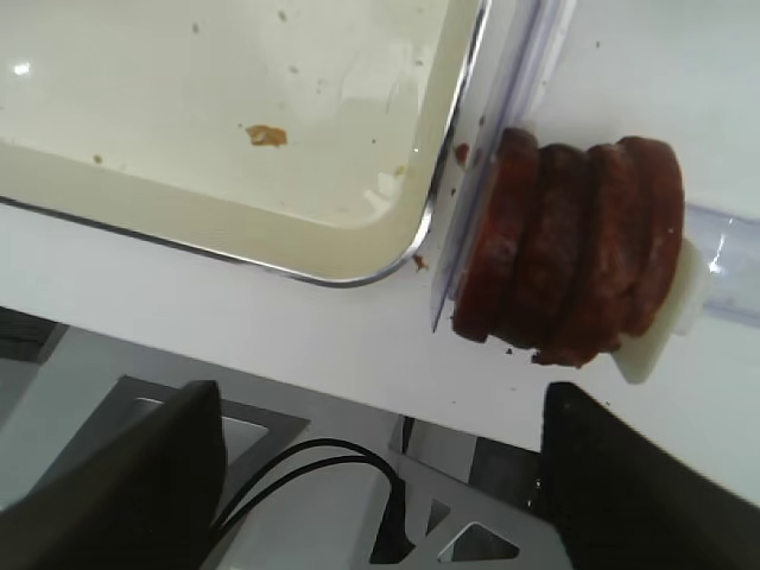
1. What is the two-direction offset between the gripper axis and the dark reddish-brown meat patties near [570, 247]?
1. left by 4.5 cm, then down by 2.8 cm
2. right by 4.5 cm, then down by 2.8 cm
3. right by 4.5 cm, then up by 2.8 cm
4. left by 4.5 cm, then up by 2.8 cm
3
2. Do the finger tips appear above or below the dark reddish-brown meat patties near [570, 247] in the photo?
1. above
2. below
2
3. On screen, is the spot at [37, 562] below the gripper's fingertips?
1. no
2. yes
2
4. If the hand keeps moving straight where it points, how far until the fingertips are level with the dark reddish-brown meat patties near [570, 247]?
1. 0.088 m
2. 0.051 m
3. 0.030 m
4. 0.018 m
3
